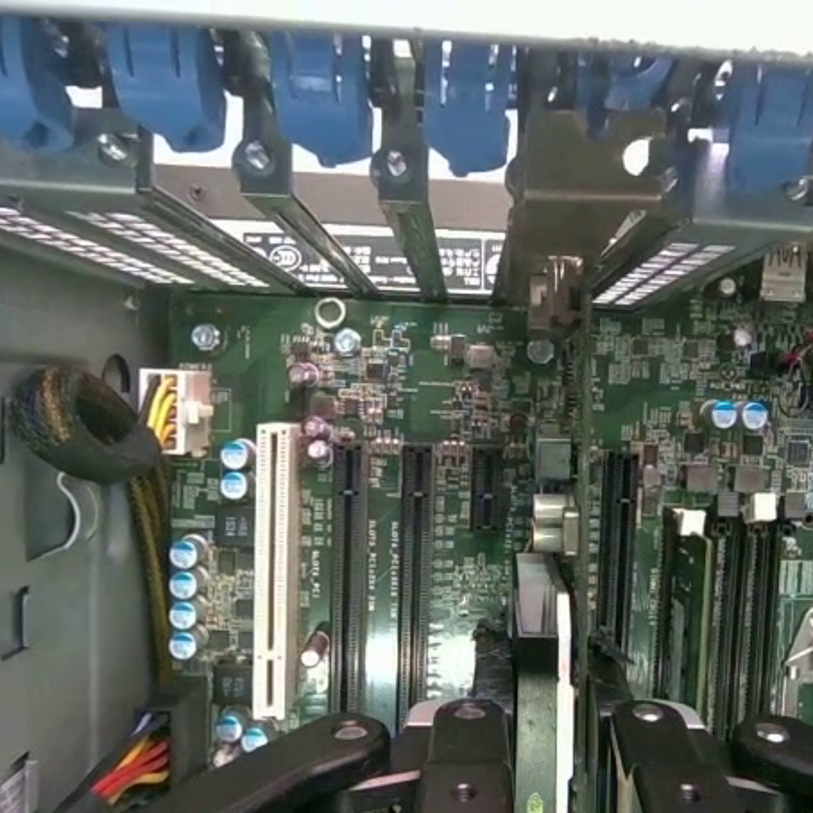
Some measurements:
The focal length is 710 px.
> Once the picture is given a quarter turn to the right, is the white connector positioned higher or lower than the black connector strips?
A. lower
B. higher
B
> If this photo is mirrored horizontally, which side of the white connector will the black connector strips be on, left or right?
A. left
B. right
A
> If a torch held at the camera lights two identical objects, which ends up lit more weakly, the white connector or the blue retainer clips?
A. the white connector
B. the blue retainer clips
A
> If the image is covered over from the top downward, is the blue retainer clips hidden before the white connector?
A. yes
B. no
A
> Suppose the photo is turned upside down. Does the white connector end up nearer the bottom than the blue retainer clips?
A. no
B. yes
A
